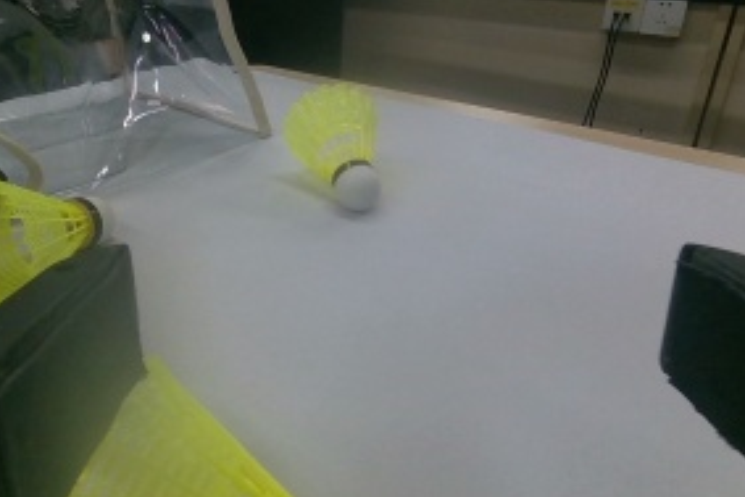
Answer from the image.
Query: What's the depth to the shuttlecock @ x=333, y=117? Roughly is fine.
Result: Seen from the camera, the shuttlecock @ x=333, y=117 lies at a depth of 35cm.
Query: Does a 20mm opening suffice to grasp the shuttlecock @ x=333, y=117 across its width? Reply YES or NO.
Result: NO
